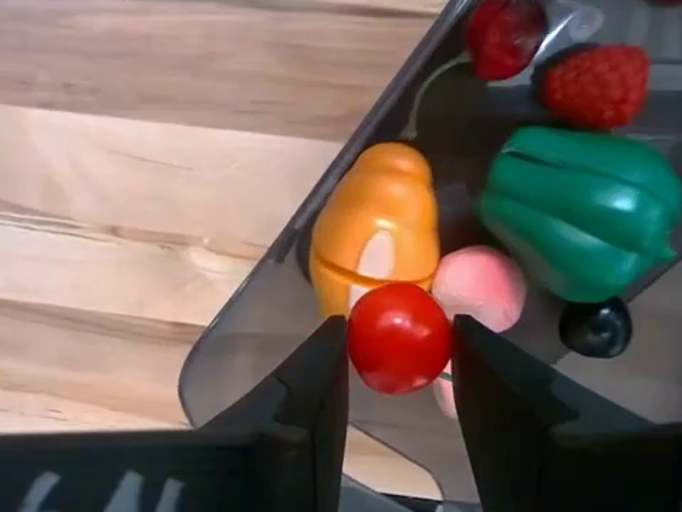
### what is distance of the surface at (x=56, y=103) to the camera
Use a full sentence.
The z-distance from the camera to the surface at (x=56, y=103) is 17.2 cm.

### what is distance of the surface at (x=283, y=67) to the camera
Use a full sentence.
The z-distance from the camera to the surface at (x=283, y=67) is 15.8 cm.

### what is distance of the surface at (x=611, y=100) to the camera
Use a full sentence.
The z-distance from the camera to the surface at (x=611, y=100) is 12.4 cm.

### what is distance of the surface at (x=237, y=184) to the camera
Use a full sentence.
The z-distance from the camera to the surface at (x=237, y=184) is 17.8 cm.

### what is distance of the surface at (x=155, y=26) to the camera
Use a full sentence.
The z-distance from the camera to the surface at (x=155, y=26) is 15.6 cm.

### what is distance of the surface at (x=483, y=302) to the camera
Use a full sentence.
The z-distance from the camera to the surface at (x=483, y=302) is 15.3 cm.

